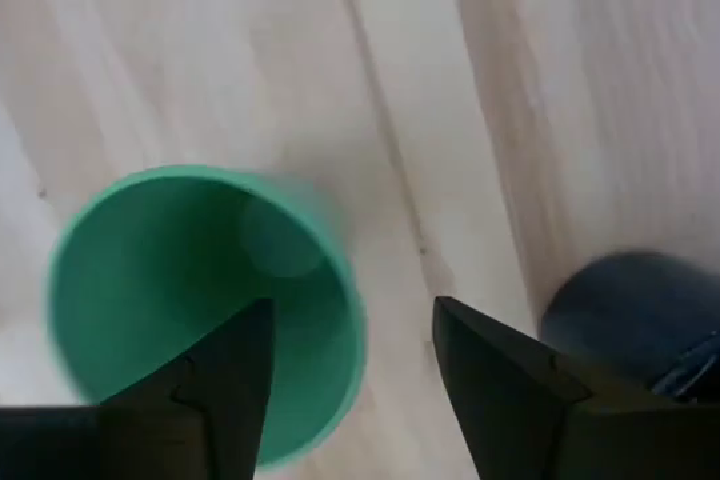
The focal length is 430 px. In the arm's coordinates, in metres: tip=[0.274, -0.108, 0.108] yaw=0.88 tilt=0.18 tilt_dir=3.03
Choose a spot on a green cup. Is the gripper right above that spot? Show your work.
Green cup: pixel (199, 239)
Spot straight below the gripper: (359, 236)
Gap right in the image: about -0.067 m
Gap up in the image: about 0.007 m
Image right, in the arm's axes = (cos(yaw), sin(yaw)) = (cos(0.88), sin(0.88)) = (0.637, 0.771)
Image up, in the arm's axes = (-sin(yaw), cos(yaw)) = (-0.771, 0.637)
Move = gap right * image right + gap up * image up = -0.067 * (0.637, 0.771) + 0.007 * (-0.771, 0.637) = (-0.048, -0.047) m
Goal = tip + move = (0.274, -0.108) + (-0.048, -0.047) = (0.226, -0.155) m
Distance to move = sqrt((-0.048)^2 + (-0.047)^2) = 0.067 m
Lined up (within 0.02 m)? 0.067 >= 0.02, so no
